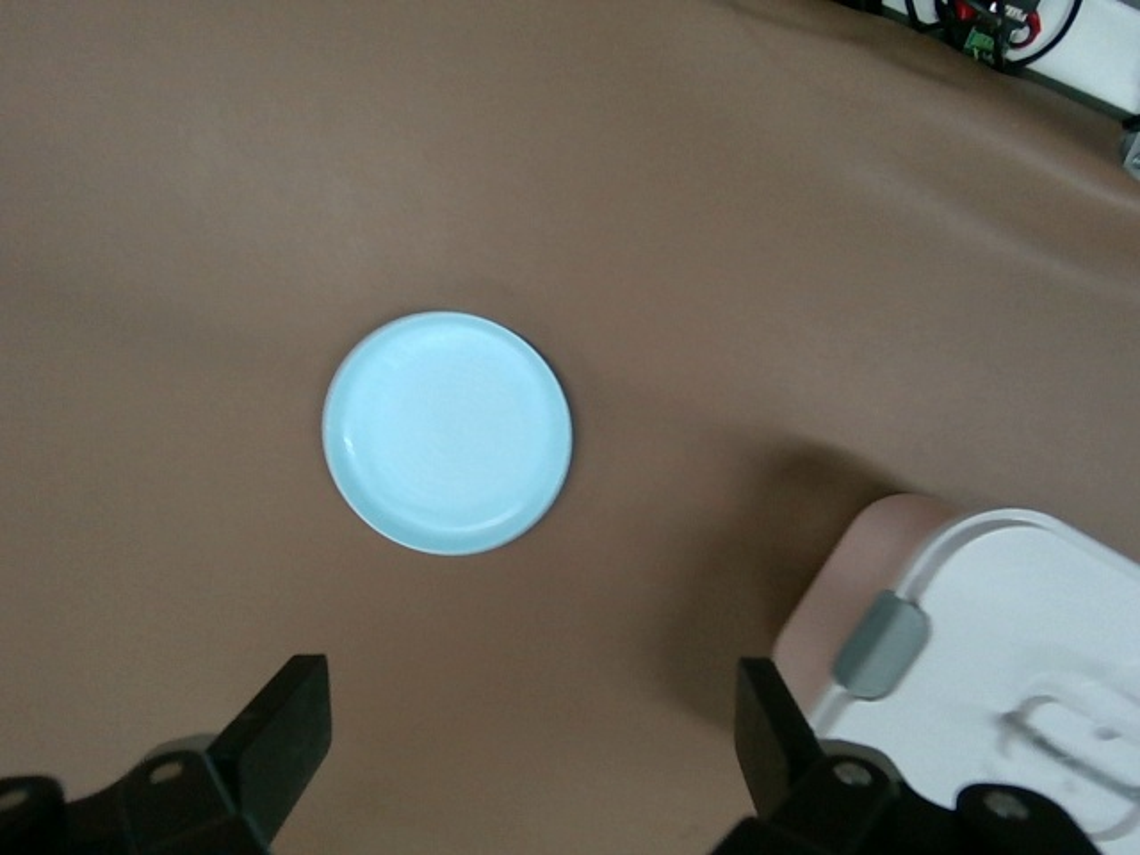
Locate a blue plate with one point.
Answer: [447, 433]
